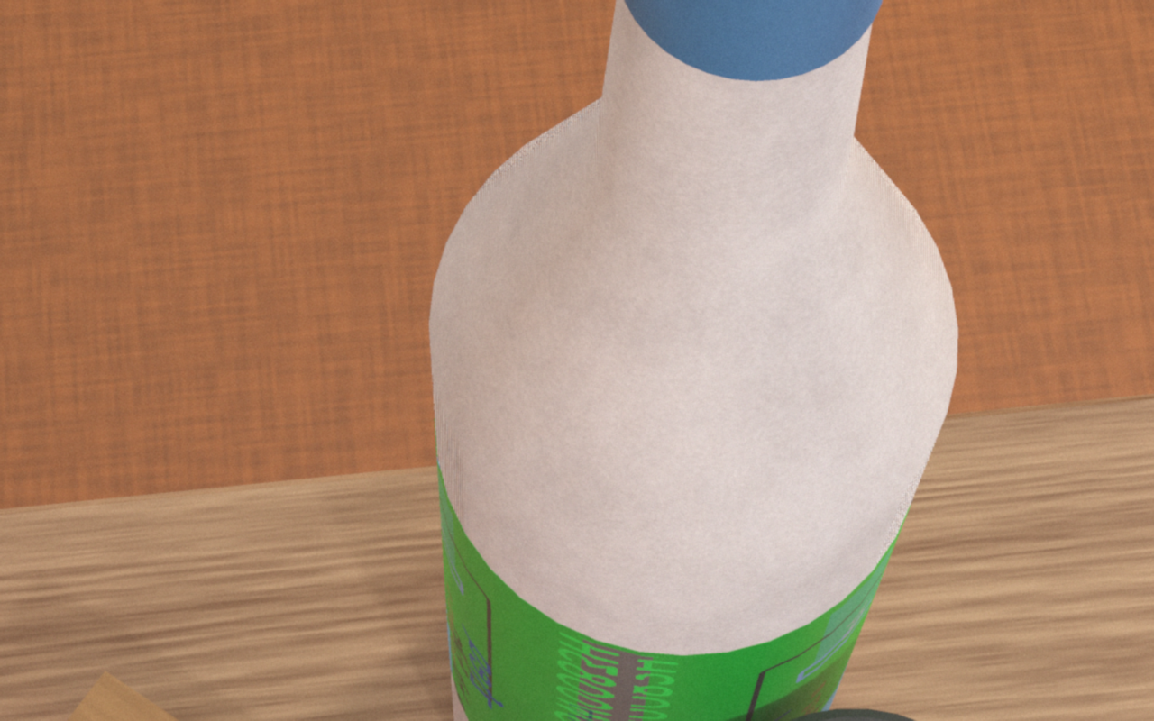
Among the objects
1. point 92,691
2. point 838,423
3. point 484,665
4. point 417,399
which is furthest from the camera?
point 417,399

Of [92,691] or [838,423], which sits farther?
[92,691]

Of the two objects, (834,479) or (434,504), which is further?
(434,504)

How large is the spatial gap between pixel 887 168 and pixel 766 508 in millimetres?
1255

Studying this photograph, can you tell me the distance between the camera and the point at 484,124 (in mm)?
1606

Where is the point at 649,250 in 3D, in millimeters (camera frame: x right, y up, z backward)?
(9, 14, -333)

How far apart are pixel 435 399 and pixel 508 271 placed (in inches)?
1.49

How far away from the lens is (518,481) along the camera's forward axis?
0.371 m

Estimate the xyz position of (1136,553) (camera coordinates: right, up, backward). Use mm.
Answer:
(119, -41, -571)

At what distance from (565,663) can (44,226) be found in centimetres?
119.8

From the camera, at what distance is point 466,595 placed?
438 millimetres

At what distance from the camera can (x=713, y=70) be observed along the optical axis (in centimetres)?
28.9

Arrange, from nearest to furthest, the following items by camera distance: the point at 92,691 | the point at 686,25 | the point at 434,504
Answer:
1. the point at 686,25
2. the point at 92,691
3. the point at 434,504

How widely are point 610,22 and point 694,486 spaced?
1.297 m

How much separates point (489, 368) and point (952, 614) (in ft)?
0.735

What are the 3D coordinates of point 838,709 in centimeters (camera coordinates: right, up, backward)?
(4.3, -5.7, -43.8)

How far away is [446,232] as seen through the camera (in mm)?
1577

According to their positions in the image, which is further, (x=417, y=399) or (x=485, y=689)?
(x=417, y=399)

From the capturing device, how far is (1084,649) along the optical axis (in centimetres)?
56.3

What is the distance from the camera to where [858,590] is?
41.3 cm

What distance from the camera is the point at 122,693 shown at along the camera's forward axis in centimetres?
52.9

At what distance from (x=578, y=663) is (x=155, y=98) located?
1232 mm

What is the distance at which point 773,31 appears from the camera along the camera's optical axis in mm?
280
